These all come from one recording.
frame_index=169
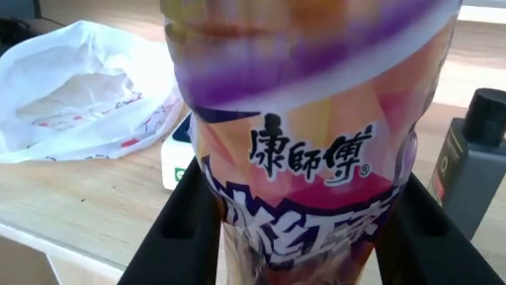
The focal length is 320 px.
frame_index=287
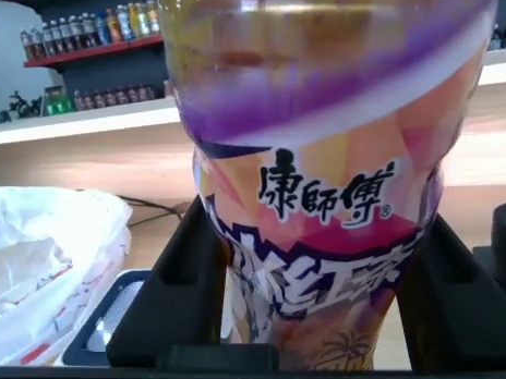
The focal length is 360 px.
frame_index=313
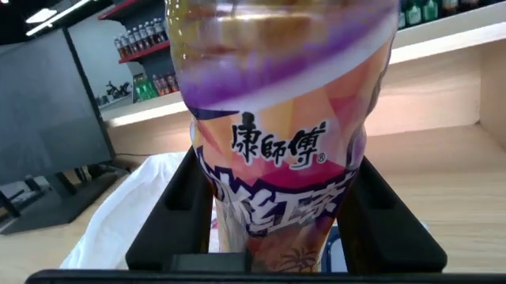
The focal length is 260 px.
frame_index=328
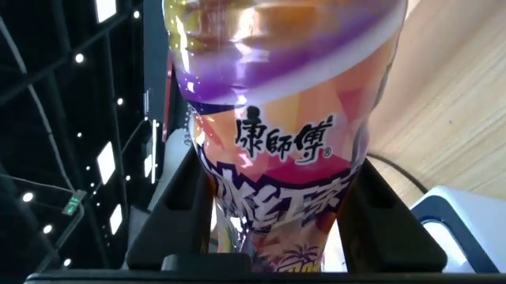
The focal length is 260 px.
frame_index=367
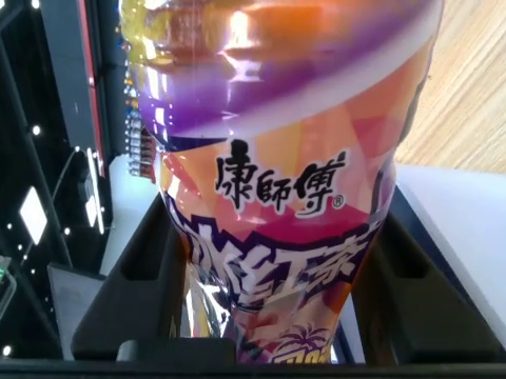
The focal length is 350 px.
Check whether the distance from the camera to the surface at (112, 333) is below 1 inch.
No.
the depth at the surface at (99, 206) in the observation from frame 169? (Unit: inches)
It's about 13.0 inches away.
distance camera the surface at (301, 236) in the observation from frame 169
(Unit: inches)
About 3.1 inches from the camera.
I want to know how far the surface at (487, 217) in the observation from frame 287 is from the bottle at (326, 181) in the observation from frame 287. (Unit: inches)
16.5 inches or so.
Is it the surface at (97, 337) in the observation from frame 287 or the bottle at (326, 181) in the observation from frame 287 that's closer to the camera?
That's the bottle at (326, 181) in the observation from frame 287.
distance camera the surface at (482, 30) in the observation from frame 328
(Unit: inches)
It's about 9.6 inches away.
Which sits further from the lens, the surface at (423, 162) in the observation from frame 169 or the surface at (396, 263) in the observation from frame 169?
The surface at (423, 162) in the observation from frame 169 is the farther one.
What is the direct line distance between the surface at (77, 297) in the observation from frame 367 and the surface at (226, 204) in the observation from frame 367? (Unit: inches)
My estimate is 29.3 inches.
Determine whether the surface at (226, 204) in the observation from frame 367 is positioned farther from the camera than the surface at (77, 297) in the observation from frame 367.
No.
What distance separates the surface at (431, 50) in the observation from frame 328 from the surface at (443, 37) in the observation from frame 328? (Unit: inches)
They're about 0.7 inches apart.
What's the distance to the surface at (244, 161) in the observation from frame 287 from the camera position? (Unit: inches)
Approximately 2.6 inches.
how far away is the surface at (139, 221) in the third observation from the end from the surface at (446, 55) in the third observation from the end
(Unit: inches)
Around 21.3 inches.
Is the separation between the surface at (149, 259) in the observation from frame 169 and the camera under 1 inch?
No.
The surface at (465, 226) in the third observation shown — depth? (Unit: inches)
I'd estimate 10.5 inches.
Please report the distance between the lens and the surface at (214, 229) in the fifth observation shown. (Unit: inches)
About 2.9 inches from the camera.
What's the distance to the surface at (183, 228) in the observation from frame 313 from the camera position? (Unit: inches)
I'd estimate 2.9 inches.
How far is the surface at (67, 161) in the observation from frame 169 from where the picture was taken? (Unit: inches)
Looks like 15.3 inches.
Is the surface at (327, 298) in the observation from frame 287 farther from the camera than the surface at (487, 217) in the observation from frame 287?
No.
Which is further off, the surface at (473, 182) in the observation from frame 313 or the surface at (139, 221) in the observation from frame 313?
The surface at (139, 221) in the observation from frame 313 is the farther one.
